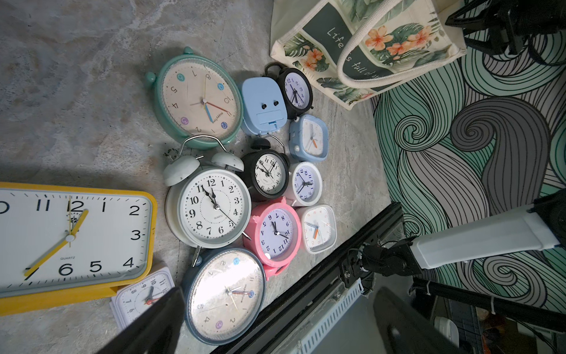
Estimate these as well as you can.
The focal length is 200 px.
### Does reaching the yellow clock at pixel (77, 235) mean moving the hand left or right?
left

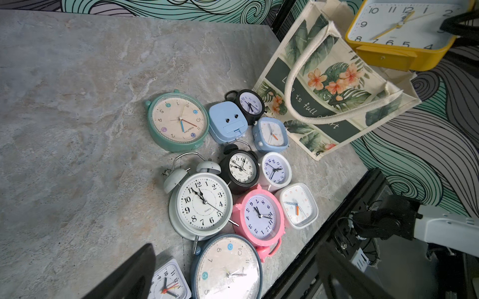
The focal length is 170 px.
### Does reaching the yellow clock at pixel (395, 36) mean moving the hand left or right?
right

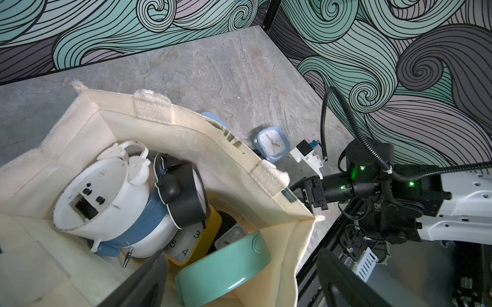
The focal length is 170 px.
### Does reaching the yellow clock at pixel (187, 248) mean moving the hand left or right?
left

